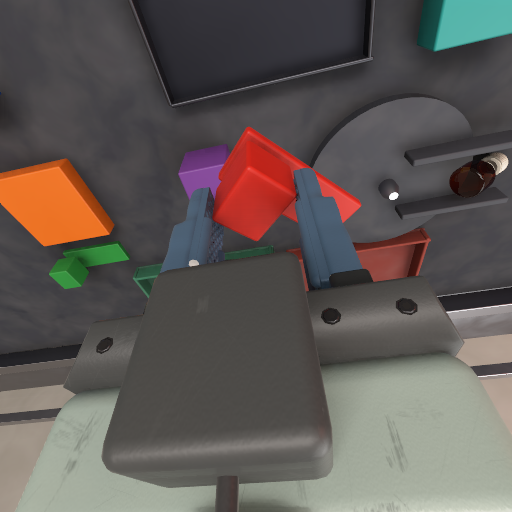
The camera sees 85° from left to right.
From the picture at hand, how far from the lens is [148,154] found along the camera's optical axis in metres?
0.32

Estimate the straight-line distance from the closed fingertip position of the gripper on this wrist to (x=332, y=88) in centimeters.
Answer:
19.6

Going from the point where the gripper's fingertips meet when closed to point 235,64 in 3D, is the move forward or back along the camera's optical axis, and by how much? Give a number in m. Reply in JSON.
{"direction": "forward", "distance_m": 0.101}

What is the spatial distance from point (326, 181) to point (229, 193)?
72mm

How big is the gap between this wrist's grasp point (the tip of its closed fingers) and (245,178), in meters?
0.03

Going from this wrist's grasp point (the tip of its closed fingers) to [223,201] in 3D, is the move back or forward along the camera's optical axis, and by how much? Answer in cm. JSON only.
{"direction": "back", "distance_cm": 2.3}

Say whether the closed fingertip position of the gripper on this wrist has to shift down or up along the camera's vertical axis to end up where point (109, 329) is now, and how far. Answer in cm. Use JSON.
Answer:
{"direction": "down", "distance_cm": 5.2}

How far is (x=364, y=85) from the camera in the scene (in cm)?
27.4

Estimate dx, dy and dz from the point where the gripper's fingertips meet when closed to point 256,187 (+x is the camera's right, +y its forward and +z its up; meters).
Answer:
(0.000, -0.030, 0.000)

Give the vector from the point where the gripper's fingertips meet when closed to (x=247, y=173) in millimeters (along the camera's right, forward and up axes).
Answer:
(-4, -35, 5)

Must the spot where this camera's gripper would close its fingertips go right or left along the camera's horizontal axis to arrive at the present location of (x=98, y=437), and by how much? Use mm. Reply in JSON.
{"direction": "left", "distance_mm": 33}

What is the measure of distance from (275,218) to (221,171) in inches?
2.04

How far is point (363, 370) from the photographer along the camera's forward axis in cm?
5.8

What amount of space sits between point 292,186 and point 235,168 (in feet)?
0.10

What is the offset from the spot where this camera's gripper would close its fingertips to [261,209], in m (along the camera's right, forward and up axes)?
(0.003, -0.021, -0.009)

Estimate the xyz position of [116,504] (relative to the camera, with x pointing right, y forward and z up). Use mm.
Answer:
(-25, 50, -44)

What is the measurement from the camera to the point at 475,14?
212 mm

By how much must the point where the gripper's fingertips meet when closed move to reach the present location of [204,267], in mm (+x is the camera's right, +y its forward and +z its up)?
(-11, -97, -33)

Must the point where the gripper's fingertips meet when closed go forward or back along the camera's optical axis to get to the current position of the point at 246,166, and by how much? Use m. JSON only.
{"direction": "back", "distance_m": 0.035}

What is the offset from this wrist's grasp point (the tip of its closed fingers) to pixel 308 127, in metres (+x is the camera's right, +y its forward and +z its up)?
(0.057, 0.146, 0.108)
